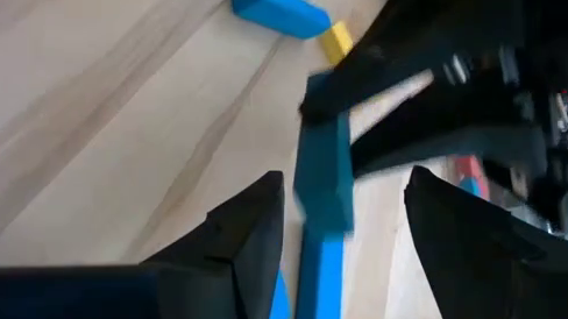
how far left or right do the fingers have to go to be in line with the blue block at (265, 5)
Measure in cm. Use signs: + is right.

-3.7

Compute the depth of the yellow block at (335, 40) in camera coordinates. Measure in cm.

31.3

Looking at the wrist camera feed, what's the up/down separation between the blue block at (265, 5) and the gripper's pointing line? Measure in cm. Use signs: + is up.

4.0

